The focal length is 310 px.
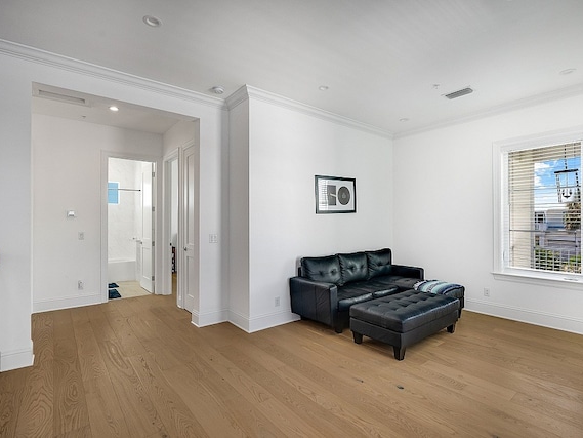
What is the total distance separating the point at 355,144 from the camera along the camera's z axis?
4.94 m

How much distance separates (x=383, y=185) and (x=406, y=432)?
4077mm

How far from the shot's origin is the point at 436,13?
2.33m

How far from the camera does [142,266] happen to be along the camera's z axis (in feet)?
20.0

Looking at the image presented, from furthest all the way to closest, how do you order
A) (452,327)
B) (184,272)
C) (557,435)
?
(184,272) > (452,327) > (557,435)

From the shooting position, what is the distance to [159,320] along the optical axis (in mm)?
4075

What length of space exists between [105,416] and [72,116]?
4292 millimetres

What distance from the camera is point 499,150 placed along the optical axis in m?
4.26

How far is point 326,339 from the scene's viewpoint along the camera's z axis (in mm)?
3456

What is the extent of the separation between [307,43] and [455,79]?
1.80 meters

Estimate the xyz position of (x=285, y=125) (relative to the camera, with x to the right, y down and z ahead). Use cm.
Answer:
(-8, -121, 402)

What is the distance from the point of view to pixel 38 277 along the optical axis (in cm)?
448

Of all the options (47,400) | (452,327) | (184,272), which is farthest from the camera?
(184,272)

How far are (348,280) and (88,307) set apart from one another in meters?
3.90

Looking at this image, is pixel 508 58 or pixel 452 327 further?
pixel 452 327

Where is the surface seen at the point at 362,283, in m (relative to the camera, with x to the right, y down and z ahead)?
(0.99, 0.90, 4.35)

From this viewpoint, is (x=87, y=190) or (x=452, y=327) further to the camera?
(x=87, y=190)

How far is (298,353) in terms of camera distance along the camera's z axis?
309 centimetres

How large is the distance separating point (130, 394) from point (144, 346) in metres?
0.95

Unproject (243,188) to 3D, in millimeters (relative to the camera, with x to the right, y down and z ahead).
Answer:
(-585, -373, 3772)

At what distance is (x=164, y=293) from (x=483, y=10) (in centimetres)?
564

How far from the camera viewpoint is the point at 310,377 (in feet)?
8.56
